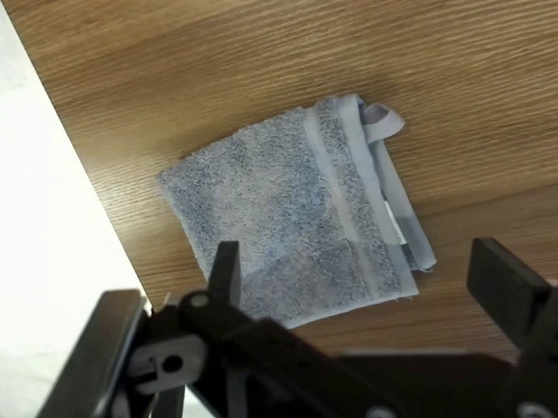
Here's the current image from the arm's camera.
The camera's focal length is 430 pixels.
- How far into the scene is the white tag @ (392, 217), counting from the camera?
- 314 mm from the camera.
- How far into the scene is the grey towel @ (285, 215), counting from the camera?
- 327 mm from the camera.
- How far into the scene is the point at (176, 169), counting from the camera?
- 342 mm from the camera.
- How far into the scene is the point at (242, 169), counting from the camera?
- 329 mm from the camera.
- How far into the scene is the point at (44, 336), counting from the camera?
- 1614 mm from the camera.
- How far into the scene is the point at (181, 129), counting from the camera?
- 342 mm from the camera.
